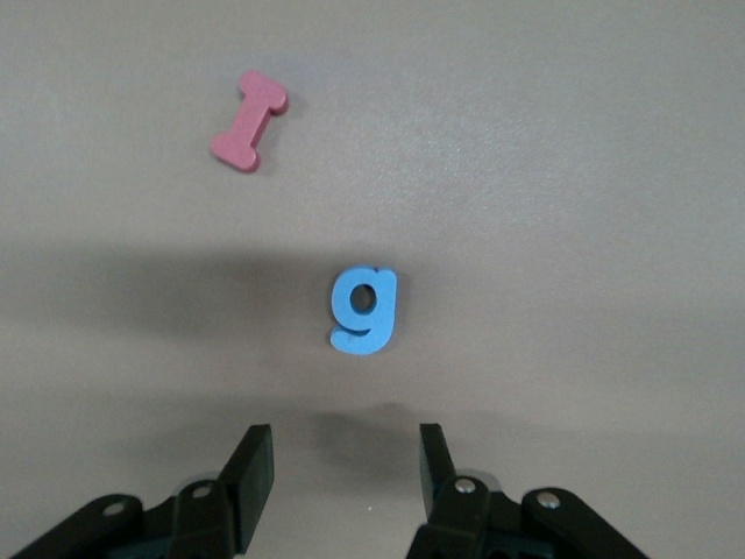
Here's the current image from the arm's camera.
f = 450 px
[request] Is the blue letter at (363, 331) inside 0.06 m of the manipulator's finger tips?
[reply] Yes.
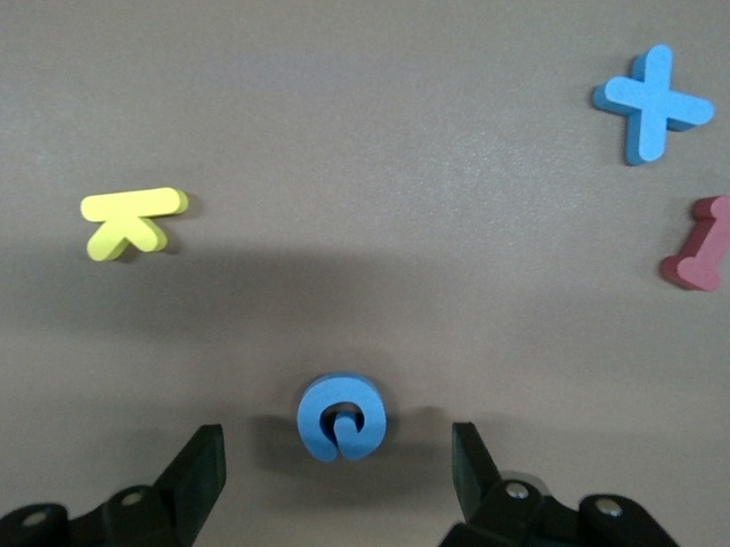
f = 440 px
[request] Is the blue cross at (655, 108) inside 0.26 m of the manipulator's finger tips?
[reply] Yes.
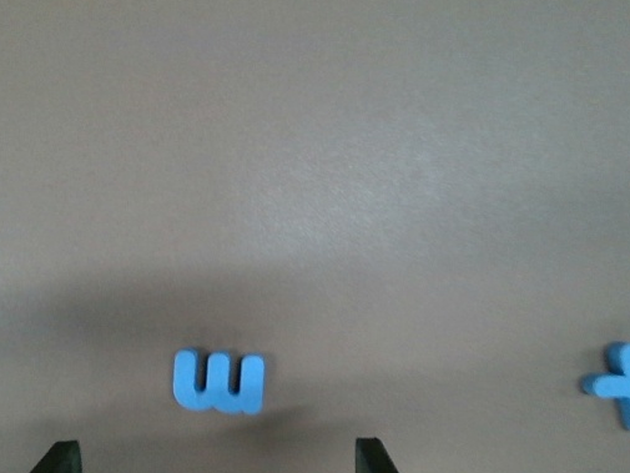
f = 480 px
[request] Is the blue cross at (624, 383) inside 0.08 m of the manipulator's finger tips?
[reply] No.
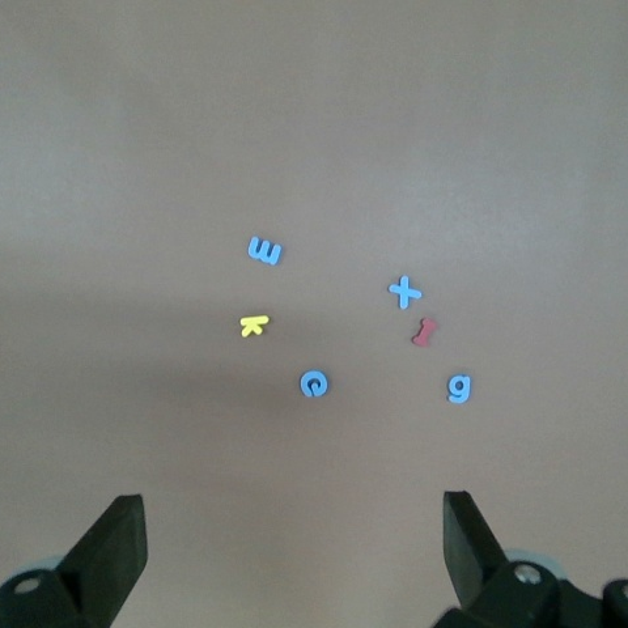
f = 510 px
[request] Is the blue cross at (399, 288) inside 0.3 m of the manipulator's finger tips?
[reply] No.
